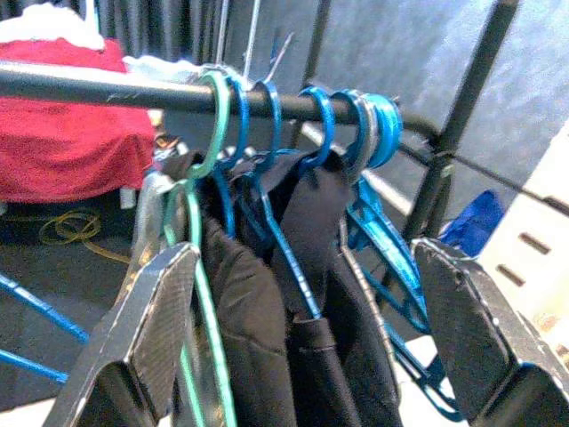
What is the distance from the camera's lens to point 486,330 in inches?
2.90

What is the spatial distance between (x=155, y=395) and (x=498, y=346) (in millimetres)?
71

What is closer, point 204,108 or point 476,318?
point 476,318

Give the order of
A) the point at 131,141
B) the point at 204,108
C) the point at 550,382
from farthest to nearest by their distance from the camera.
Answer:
the point at 131,141 > the point at 204,108 > the point at 550,382

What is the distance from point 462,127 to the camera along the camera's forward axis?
37.6 centimetres

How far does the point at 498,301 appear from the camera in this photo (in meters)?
0.076

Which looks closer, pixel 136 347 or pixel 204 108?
pixel 136 347

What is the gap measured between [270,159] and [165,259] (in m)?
0.206

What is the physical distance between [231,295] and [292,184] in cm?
11.0

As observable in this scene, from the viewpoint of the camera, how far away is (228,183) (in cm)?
27.6

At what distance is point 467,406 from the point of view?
0.265 feet

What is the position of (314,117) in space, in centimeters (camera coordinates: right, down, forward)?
(1.9, -7.2, 28.3)

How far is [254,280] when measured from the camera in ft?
0.762

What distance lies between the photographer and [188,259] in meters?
0.106

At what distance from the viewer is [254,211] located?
11.27 inches

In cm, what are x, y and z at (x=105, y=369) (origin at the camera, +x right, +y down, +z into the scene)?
(-3.4, 2.9, 6.7)
